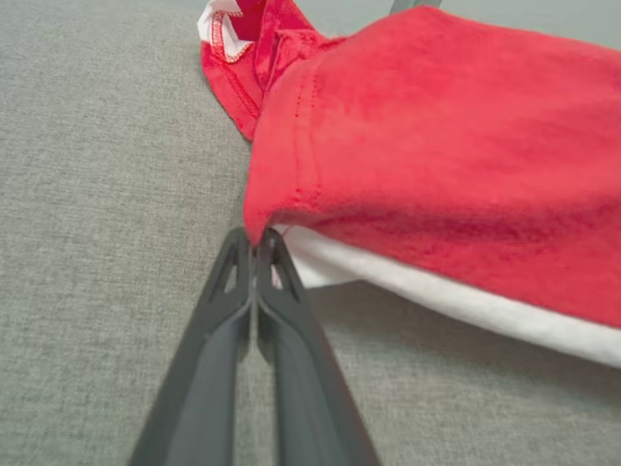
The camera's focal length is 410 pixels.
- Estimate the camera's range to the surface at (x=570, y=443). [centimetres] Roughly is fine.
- Close to 14 centimetres.
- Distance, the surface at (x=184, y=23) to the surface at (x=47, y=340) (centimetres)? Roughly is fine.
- They're about 24 centimetres apart.
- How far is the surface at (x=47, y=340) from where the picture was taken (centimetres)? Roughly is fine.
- I'd say 11 centimetres.
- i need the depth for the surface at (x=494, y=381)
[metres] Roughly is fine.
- That's 0.15 metres.
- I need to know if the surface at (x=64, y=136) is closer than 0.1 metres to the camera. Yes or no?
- no
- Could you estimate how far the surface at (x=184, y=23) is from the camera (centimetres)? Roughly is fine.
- Close to 27 centimetres.
